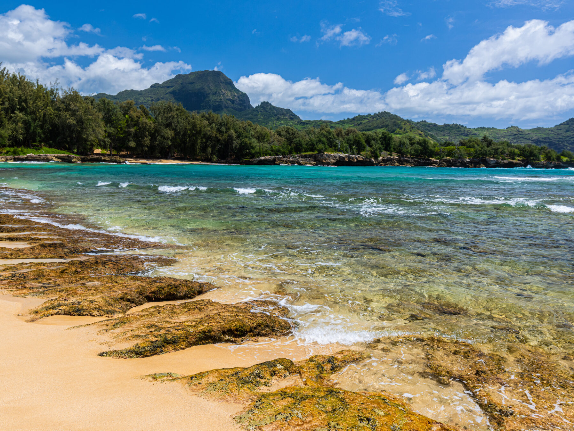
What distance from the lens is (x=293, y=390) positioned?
327cm

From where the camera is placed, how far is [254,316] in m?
5.39

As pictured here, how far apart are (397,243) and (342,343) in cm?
728

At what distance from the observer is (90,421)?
8.17 feet

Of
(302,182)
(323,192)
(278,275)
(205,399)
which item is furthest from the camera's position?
(302,182)

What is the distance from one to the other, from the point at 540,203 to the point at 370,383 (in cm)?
2566

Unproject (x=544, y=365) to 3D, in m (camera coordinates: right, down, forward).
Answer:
(3.89, 2.27, 4.30)

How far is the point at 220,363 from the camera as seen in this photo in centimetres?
407

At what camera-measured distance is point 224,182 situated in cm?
3841

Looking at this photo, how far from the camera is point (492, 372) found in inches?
161

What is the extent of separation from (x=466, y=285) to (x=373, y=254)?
3.02 m

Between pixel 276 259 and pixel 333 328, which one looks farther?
pixel 276 259

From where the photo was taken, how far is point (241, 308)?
582cm

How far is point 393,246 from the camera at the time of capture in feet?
35.7

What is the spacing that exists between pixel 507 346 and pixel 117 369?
594 cm

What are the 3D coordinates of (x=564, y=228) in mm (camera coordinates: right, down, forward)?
(13528, 661, 13851)

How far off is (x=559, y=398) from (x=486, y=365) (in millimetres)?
815

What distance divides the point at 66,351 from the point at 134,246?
676 centimetres

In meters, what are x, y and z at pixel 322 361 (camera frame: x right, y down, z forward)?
(0.52, 2.14, 4.20)

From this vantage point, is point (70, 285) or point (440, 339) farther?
point (70, 285)

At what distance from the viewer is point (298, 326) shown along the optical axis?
17.7 feet

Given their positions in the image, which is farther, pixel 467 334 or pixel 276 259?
pixel 276 259

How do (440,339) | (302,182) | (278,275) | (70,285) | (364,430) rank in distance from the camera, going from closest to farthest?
(364,430), (440,339), (70,285), (278,275), (302,182)
